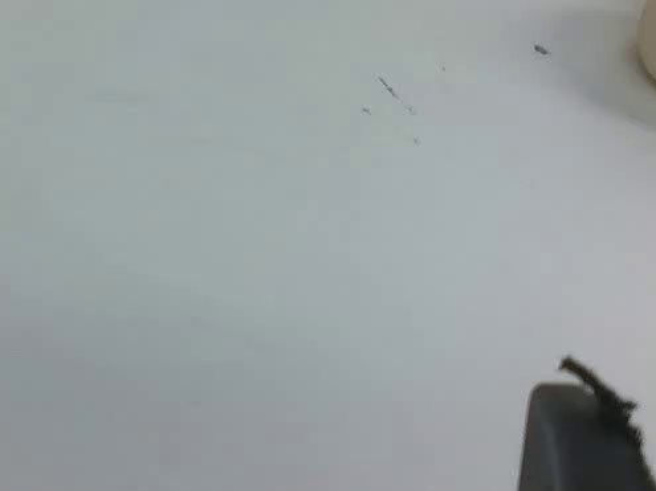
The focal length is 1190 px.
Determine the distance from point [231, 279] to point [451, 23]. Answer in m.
0.130

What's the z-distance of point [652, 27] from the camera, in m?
0.364

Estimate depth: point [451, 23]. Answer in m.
0.353

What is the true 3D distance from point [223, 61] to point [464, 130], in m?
0.068

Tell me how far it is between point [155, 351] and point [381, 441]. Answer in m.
0.050

